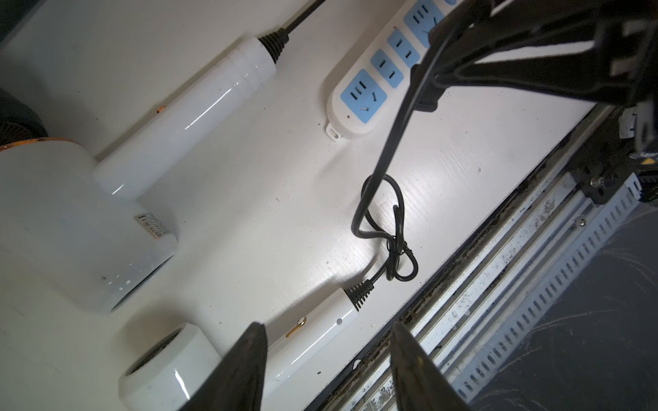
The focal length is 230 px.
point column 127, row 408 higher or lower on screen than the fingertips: Lower.
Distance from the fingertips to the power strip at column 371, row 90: 19.1 cm.
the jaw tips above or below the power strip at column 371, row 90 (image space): Below.
